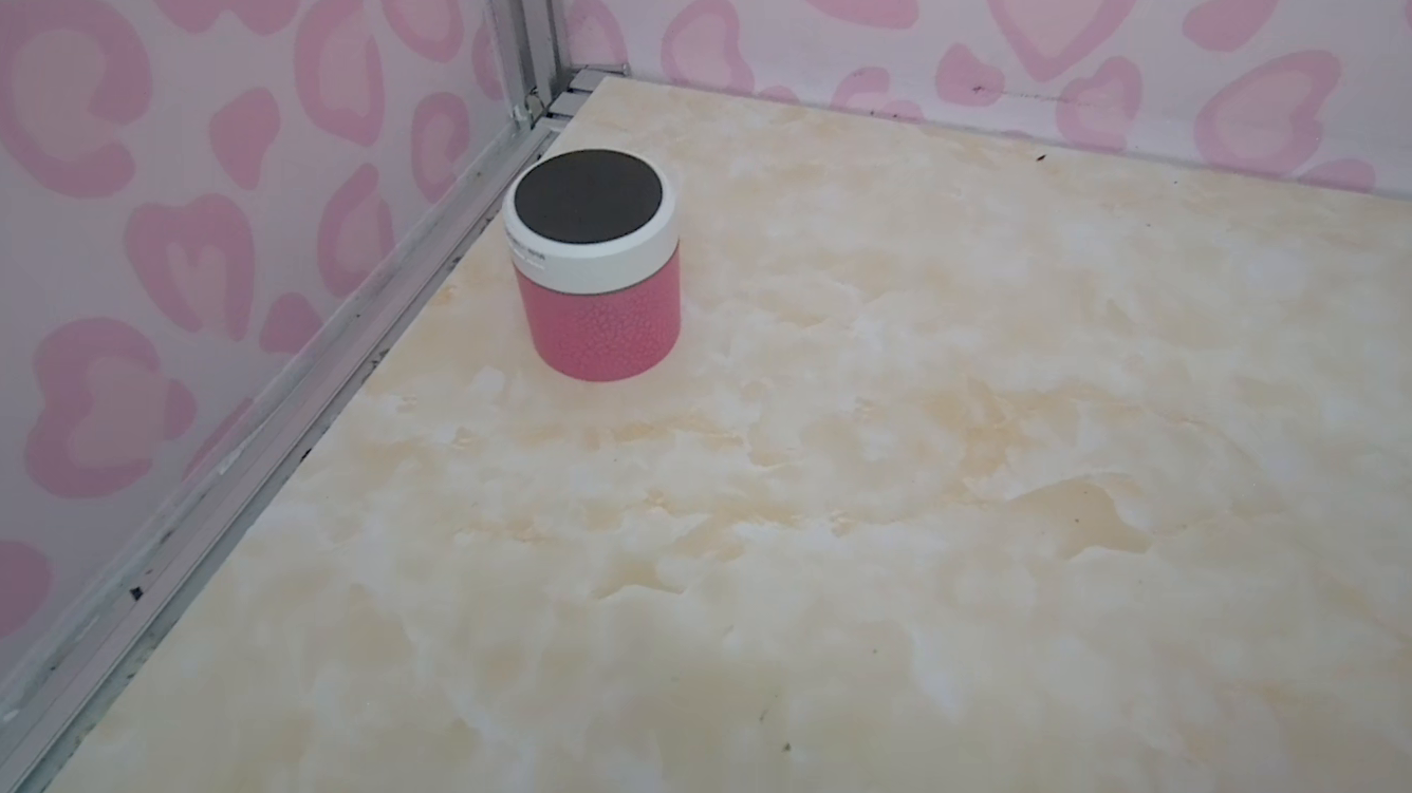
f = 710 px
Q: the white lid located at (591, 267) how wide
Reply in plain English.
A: I'd put it at 5.7 centimetres.
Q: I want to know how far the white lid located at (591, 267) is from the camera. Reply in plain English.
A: It's about 23.5 centimetres away.
